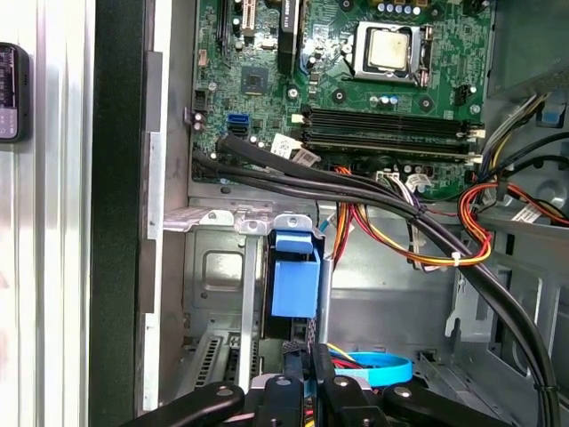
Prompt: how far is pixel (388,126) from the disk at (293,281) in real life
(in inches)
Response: ~7.3 in

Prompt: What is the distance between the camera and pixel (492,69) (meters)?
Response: Looks like 0.306 m.

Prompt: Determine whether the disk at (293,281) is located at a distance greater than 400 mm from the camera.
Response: no

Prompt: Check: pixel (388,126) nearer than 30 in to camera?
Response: yes

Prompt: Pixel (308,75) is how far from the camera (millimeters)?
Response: I'd estimate 290 mm.

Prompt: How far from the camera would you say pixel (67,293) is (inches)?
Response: Its depth is about 12.3 in.

